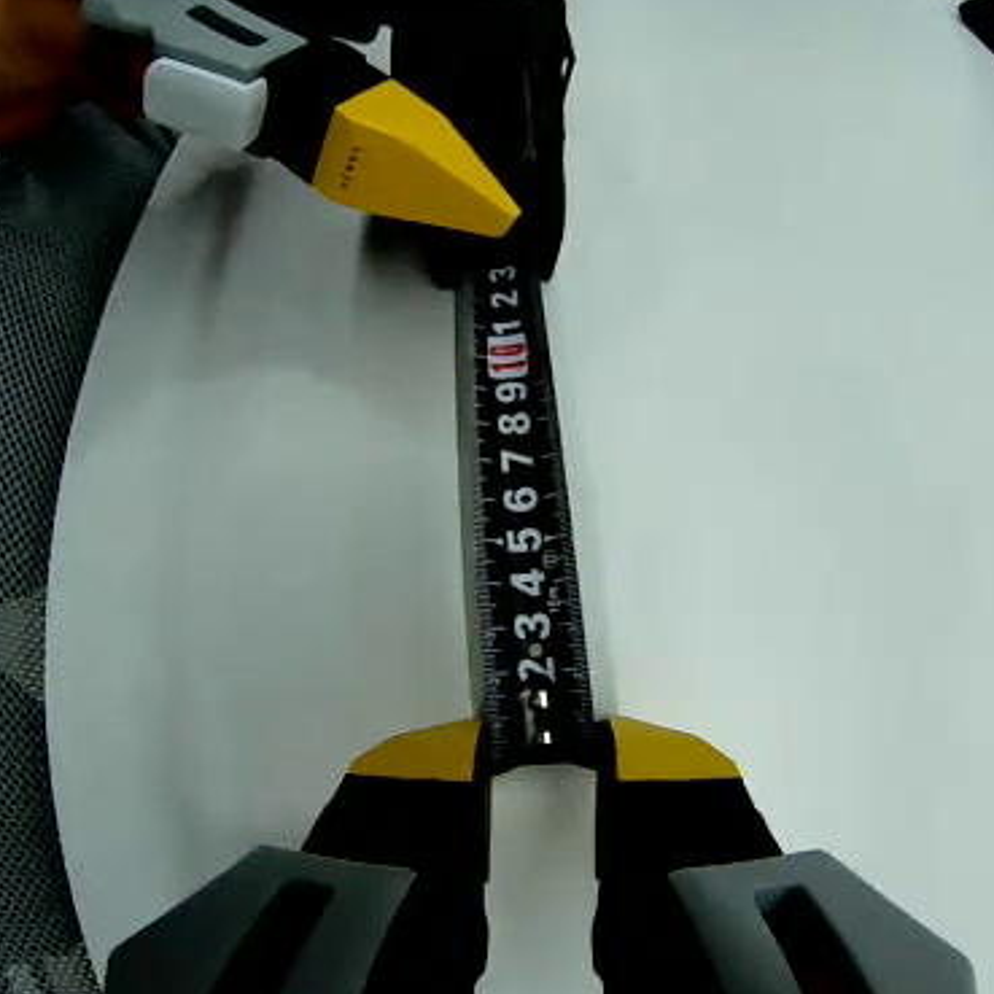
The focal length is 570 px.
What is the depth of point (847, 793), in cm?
11.5
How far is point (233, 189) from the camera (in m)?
0.207
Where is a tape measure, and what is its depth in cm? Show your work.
Position in the image: (523, 580)
Opposite edges: (470, 523), (569, 512)
Apparent span = sqrt((569 - 470)**2 + (523 - 512)**2) = 100 px
True span ~ 2.2 cm
Depth = focal length * true span / apparent span = 570 * 2.2 / 100 = 12.5 cm
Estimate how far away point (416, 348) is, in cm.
16.9
